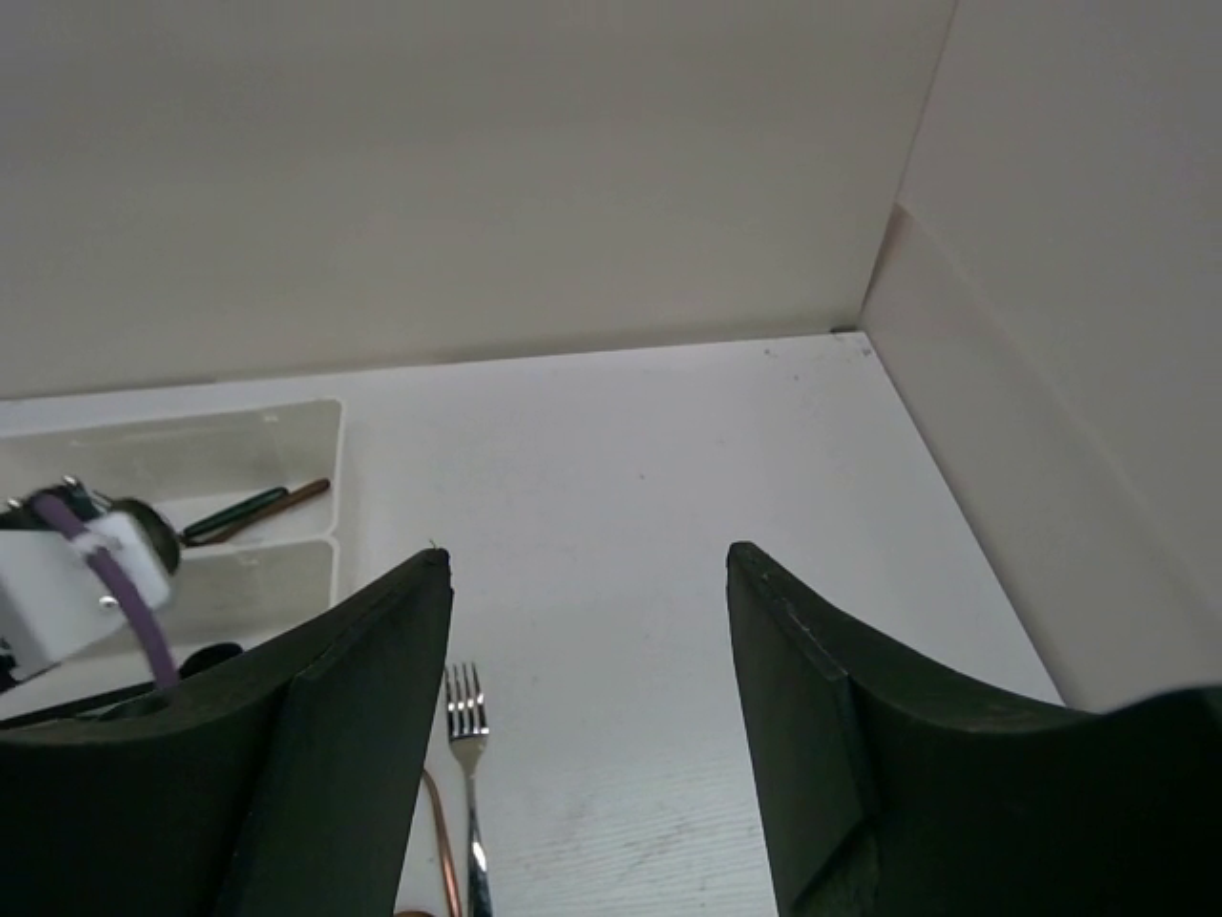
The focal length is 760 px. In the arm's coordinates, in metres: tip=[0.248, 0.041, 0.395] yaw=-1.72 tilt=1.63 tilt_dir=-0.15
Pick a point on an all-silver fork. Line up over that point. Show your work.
All-silver fork: at (464, 696)
Spot straight below the gripper: below the image
Error right in the image: about -0.102 m
Error up in the image: about 0.154 m
Image right, in the arm's axes = (cos(yaw), sin(yaw)) = (cos(-1.72), sin(-1.72)) = (-0.149, -0.989)
Image up, in the arm's axes = (-sin(yaw), cos(yaw)) = (0.989, -0.149)
Move = error right * image right + error up * image up = -0.102 * (-0.149, -0.989) + 0.154 * (0.989, -0.149) = (0.168, 0.078) m
Goal = tip + move = (0.248, 0.041) + (0.168, 0.078) = (0.416, 0.119) m
Distance to move = sqrt(0.168^2 + 0.078^2) = 0.185 m
Already lined up (within 0.02 m)? 0.185 >= 0.02, so no
